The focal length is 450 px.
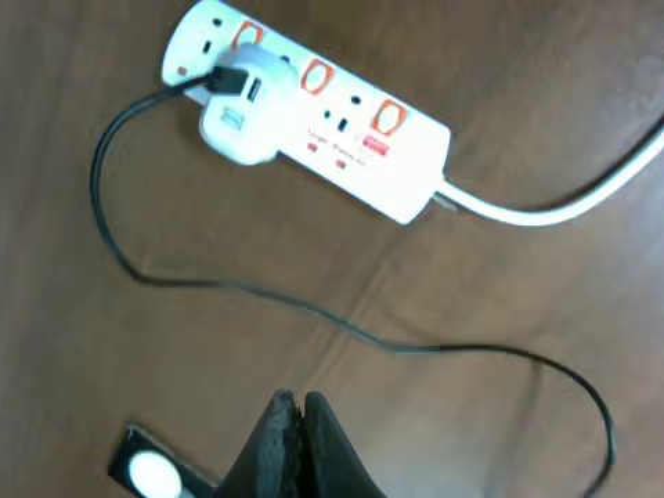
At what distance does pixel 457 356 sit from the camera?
13.16 inches

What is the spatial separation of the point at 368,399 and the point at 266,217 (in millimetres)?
164

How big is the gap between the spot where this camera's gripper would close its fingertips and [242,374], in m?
0.302

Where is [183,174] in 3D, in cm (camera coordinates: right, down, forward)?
(-12.0, -6.0, 35.5)

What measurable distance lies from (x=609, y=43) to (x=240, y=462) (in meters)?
0.316

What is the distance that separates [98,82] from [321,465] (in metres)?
0.388

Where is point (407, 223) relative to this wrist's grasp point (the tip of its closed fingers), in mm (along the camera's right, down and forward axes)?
(59, -53, 228)

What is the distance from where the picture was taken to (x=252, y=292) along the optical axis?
36.2cm

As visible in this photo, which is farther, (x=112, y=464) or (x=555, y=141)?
(x=112, y=464)

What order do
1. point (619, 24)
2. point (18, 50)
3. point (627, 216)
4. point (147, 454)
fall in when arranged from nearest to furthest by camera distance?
point (619, 24)
point (627, 216)
point (18, 50)
point (147, 454)

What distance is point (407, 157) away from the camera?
28.8cm

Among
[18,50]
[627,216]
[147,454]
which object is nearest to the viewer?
[627,216]

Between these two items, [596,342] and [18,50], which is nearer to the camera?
[596,342]

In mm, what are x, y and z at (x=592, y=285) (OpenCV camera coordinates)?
(171, 24, 305)

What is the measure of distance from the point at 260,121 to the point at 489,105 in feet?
0.483

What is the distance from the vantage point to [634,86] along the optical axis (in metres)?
0.277

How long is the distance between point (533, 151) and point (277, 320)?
0.221 m

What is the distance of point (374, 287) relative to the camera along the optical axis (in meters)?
0.337

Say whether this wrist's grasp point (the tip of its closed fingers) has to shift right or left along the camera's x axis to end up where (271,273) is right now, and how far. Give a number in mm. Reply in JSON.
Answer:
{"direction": "left", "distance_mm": 42}

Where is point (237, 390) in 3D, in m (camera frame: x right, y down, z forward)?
(-0.083, 0.123, 0.384)

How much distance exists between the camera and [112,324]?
1.318ft

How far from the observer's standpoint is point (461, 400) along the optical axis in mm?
341

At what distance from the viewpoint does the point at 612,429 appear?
322 millimetres

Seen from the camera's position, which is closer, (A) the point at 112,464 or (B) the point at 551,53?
(B) the point at 551,53

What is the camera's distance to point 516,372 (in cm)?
32.8

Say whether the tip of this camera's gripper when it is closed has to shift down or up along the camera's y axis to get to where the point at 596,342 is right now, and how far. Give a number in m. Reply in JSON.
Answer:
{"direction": "down", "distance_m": 0.028}

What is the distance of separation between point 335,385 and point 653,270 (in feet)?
0.761
